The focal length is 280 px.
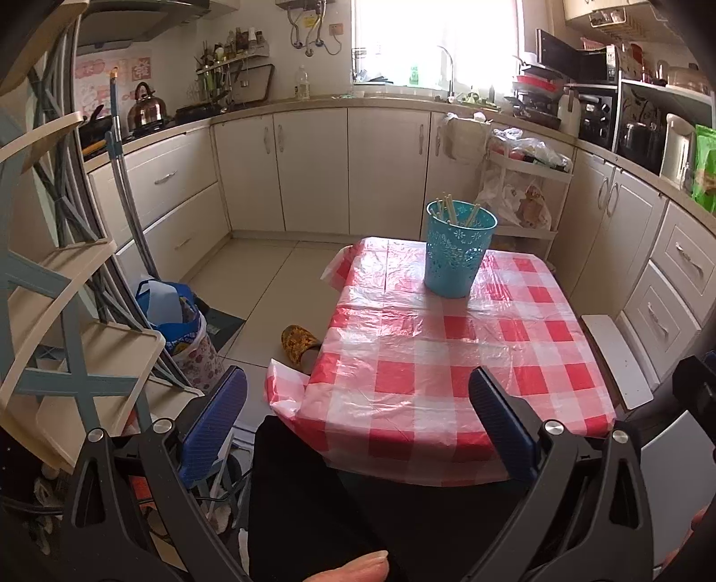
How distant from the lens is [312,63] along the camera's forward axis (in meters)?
1.268

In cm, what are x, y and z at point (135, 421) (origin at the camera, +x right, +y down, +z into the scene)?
(-32.0, 18.9, 26.8)

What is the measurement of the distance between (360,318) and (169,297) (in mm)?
535

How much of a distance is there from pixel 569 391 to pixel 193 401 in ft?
1.590

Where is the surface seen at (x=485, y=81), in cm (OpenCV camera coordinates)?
(76.9, -124.2, 114.0)

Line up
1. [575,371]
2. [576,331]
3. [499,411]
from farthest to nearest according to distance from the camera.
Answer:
[576,331], [575,371], [499,411]

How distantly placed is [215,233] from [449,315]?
1388 millimetres

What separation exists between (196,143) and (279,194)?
0.540 m

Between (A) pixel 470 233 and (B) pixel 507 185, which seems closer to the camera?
(A) pixel 470 233

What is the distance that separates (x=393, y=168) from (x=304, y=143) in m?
0.443

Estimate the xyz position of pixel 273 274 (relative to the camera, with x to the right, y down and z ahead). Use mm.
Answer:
(-403, -80, 1307)

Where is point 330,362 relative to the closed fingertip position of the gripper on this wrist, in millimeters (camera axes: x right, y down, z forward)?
(-37, 70, 261)

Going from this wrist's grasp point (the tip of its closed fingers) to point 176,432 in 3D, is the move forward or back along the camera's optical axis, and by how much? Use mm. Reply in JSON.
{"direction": "back", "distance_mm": 67}

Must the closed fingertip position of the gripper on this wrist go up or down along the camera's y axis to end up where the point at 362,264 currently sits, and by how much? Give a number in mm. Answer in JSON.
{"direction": "up", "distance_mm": 92}

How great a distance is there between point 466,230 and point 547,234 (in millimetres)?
887

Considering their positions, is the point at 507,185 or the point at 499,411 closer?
the point at 499,411

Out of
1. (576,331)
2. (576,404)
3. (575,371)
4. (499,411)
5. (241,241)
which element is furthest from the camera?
(241,241)

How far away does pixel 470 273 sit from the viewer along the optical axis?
482mm

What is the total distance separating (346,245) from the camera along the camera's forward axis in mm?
1497

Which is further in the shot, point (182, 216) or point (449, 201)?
point (182, 216)

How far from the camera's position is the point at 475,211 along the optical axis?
0.489 m

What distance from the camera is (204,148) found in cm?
114.2

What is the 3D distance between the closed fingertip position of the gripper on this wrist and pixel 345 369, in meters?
0.266

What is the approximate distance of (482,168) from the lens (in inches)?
39.96

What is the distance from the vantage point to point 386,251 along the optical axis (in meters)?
0.643

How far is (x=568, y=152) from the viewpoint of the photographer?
35.49 inches

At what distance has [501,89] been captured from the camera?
1206 mm
